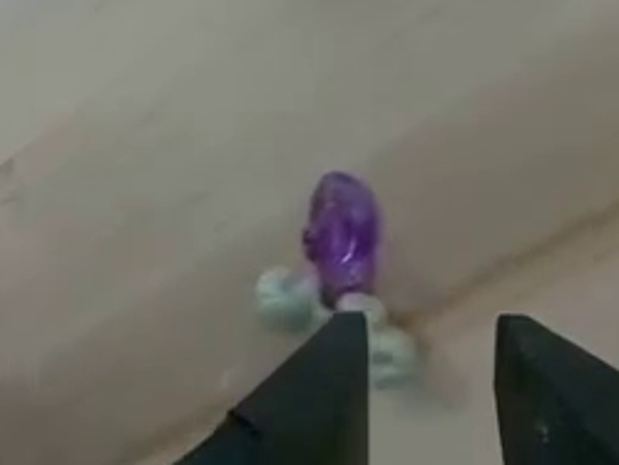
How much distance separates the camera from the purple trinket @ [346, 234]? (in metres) It's about 0.167 metres away.
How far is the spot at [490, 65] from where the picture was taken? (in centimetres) About 15.2 centimetres.
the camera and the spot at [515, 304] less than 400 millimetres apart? yes
